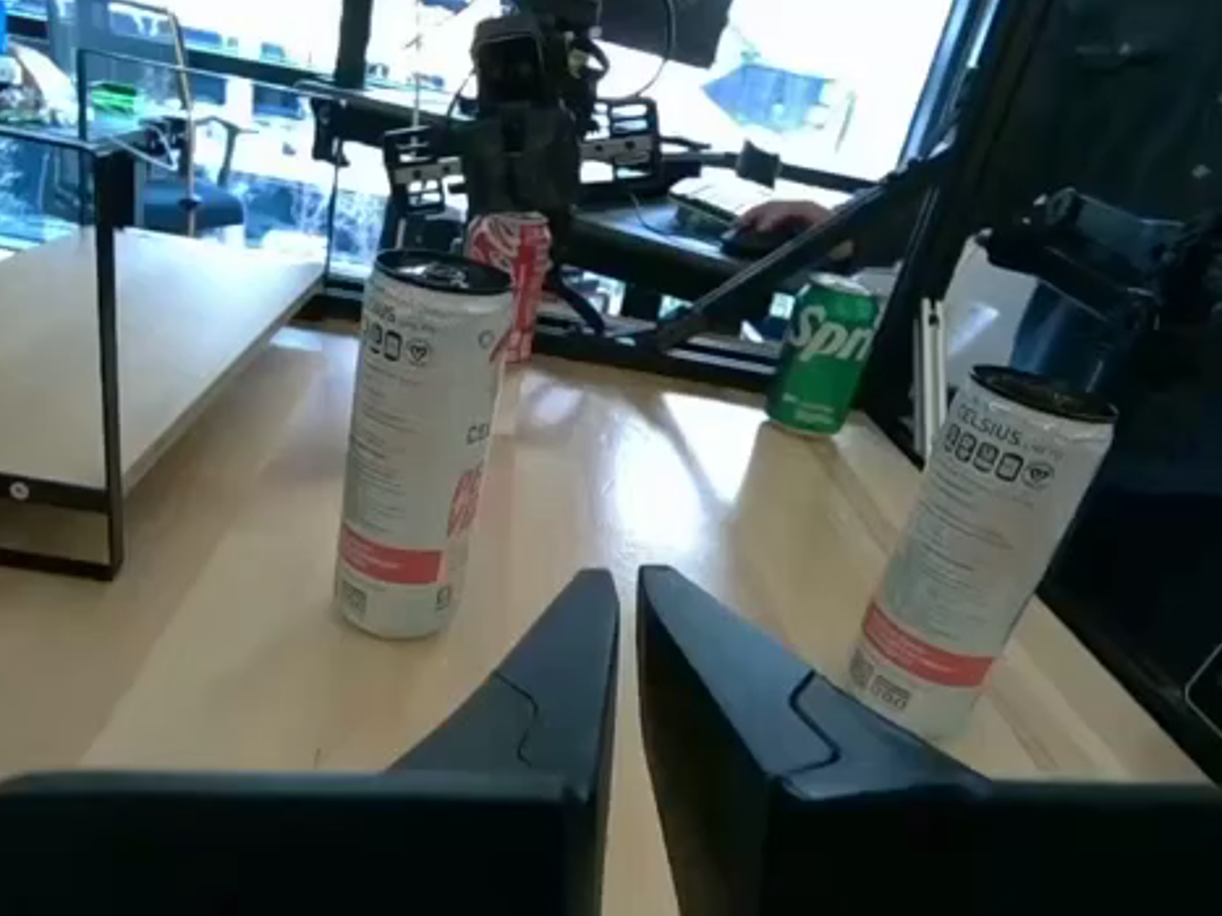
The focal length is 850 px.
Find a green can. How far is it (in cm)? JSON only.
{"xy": [836, 310], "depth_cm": 64.5}
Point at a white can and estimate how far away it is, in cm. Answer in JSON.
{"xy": [1029, 430], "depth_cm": 31.2}
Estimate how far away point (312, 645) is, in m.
0.353
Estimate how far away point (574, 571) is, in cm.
44.2
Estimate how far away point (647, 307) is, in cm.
104.0
